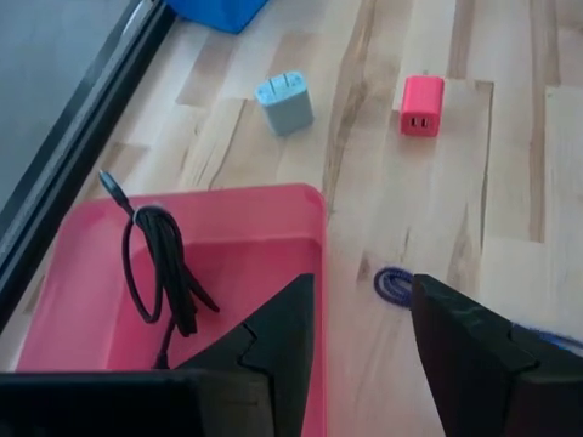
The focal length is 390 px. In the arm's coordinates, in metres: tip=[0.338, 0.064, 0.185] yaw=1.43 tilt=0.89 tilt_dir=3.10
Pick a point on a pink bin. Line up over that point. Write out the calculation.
Pink bin: pixel (254, 228)
Spot straight below the gripper: (377, 387)
Gap right in the image ≈ -0.089 m
Gap up in the image ≈ 0.115 m
Image right, in the arm's axes = (cos(yaw), sin(yaw)) = (cos(1.43), sin(1.43)) = (0.140, 0.990)
Image up, in the arm's axes = (-sin(yaw), cos(yaw)) = (-0.990, 0.140)
Move = gap right × image right + gap up × image up = -0.089 × (0.140, 0.990) + 0.115 × (-0.990, 0.140) = (-0.126, -0.072) m
Goal = tip + move = (0.338, 0.064) + (-0.126, -0.072) = (0.212, -0.008) m
Length of the move = √((-0.126)² + (-0.072)²) = 0.145 m
Already lined up (within 0.02 m)? 0.145 ≥ 0.02, so no
